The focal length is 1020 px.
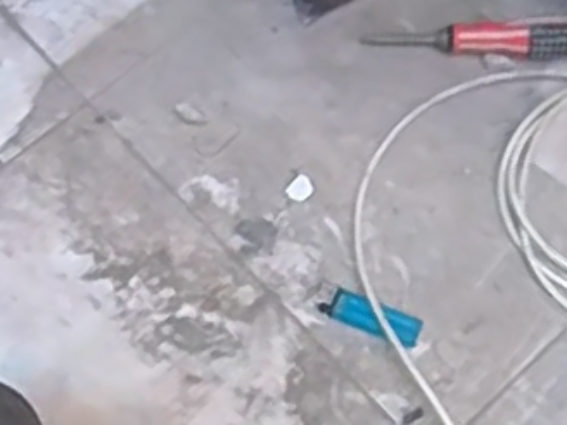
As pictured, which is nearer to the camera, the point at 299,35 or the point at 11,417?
the point at 11,417

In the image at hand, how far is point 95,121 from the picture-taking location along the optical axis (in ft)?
2.744

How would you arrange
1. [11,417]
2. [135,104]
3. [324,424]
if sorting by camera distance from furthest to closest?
[135,104], [324,424], [11,417]

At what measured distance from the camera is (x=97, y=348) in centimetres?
76.2

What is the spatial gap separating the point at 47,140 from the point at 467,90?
34.8cm

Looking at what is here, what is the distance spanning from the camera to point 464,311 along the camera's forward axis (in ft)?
2.541

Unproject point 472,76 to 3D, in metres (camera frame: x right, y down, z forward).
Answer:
(0.157, -0.113, 0.849)

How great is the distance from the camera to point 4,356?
2.475 feet

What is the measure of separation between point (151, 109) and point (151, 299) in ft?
0.543

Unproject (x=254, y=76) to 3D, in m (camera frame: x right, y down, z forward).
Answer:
(-0.024, -0.114, 0.856)

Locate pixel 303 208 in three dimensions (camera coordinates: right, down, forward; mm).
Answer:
(16, -3, 806)

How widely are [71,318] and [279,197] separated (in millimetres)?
187

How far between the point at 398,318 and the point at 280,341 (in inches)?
3.51

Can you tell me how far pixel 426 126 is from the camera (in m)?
0.833

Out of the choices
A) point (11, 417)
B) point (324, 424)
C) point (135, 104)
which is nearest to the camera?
point (11, 417)

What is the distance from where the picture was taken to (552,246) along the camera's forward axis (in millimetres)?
794

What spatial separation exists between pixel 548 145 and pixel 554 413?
0.215 meters

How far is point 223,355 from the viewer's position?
76.2 cm

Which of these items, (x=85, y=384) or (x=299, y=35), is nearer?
(x=85, y=384)

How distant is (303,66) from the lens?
2.814ft

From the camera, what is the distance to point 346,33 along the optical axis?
0.865m

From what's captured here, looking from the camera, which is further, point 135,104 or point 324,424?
point 135,104

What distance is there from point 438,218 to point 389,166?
5.8 cm
